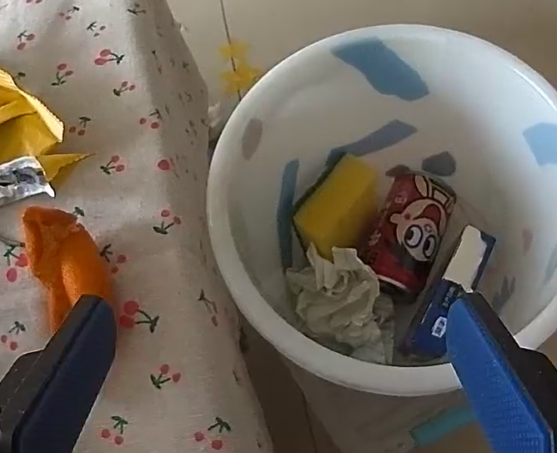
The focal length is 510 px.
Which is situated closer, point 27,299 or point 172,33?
point 27,299

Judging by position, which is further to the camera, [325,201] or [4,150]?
[325,201]

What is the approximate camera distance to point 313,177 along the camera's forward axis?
0.343 meters

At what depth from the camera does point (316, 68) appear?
0.868ft

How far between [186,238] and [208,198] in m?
0.024

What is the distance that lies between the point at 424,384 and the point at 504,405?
0.379 feet

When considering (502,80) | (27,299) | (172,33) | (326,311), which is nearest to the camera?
(27,299)

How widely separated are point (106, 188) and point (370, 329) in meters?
0.198

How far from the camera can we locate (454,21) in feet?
2.140

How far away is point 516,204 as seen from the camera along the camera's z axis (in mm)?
298

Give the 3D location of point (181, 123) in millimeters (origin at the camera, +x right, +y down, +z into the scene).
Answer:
(-51, -53, 260)

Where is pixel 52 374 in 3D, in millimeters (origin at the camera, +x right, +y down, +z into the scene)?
(-39, 26, 80)

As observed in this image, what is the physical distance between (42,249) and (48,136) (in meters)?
0.061

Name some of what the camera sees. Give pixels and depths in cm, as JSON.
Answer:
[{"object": "white bin", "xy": [405, 72], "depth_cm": 27.9}]

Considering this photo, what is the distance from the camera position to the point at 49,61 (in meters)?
0.270

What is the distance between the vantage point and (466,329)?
3.96 inches

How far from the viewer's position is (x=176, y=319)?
0.202 meters

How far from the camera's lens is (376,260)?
0.344 metres
